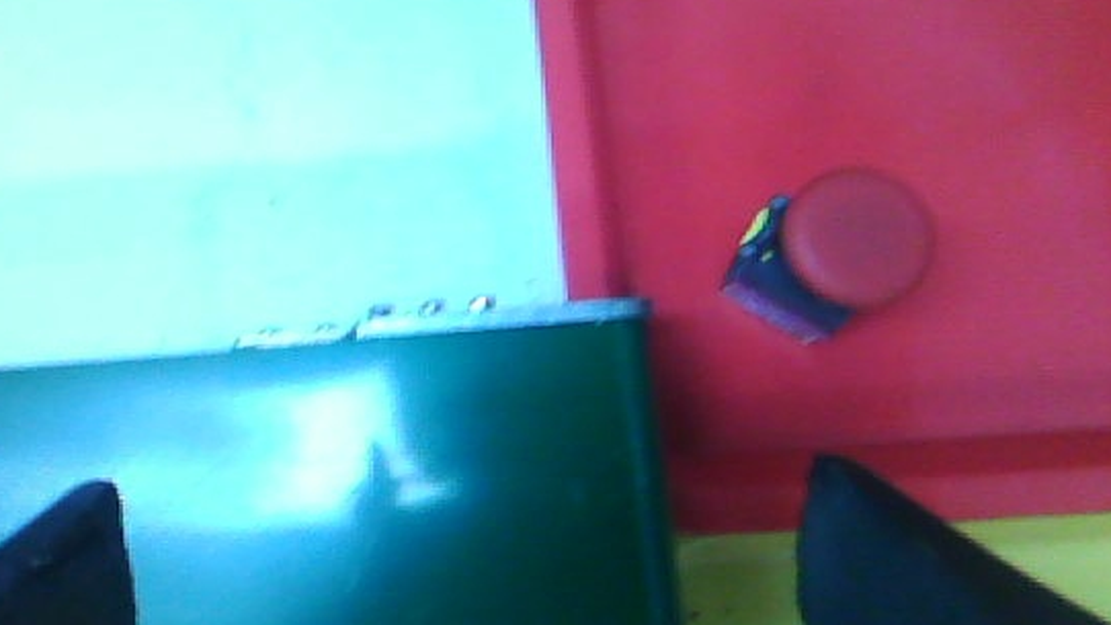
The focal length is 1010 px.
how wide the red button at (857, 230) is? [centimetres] 3.7
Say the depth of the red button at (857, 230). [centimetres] 26.1
